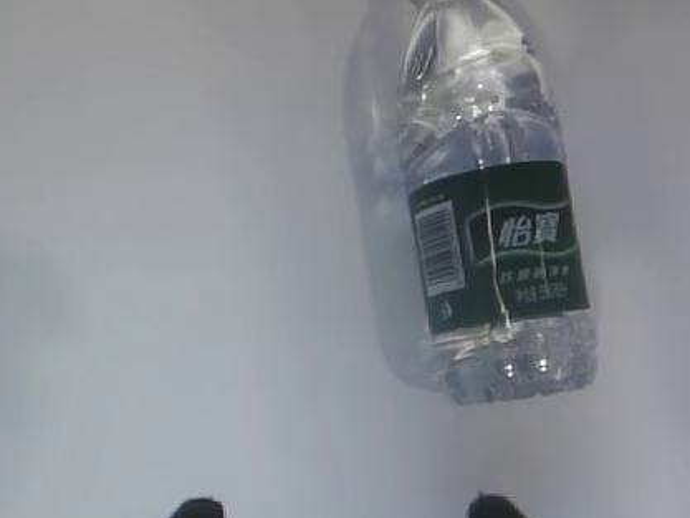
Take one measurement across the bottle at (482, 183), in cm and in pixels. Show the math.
Actual size ≈ 5.6 cm
Edge pixels: (409, 195), (565, 171)
Size in pixels = √((565 - 409)² + (195 - 171)²) = 158 px
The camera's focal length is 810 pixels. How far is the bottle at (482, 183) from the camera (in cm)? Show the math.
Distance from the camera = focal length · actual size / size in pixels = 810 · 5.6 / 158 = 28.7 cm
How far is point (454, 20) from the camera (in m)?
0.298
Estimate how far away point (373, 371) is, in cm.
33.6
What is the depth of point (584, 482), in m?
0.339
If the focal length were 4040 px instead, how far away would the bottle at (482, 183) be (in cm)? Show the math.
Distance from the camera = focal length · actual size / size in pixels = 4040 · 5.6 / 158 = 143.2 cm
